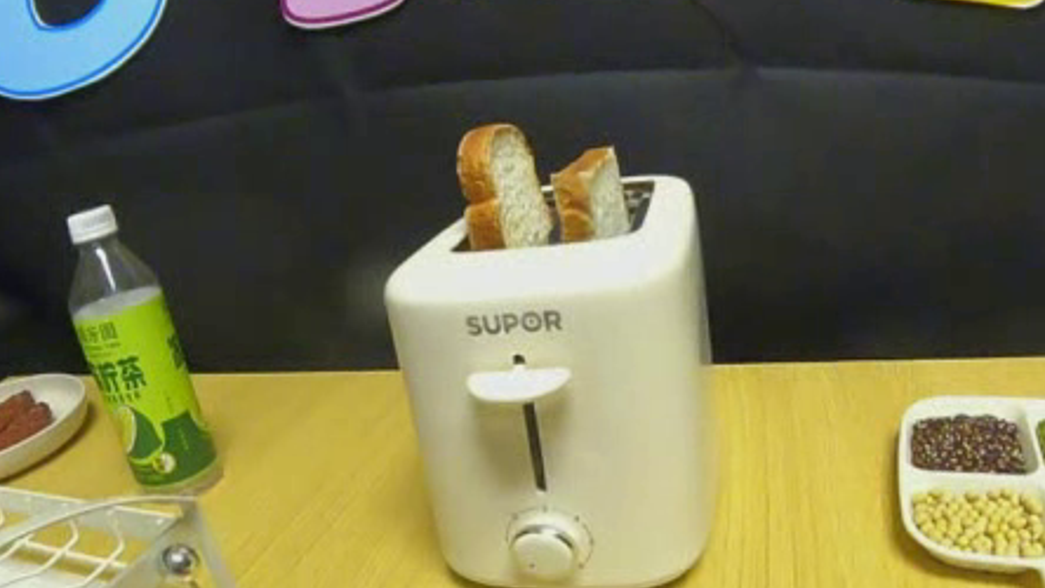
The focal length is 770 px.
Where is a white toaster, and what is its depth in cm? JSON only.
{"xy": [554, 330], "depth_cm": 26.0}
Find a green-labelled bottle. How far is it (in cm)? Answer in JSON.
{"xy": [114, 295], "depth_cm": 41.8}
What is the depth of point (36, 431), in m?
0.584
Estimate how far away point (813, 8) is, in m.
0.457
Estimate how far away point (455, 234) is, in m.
0.357
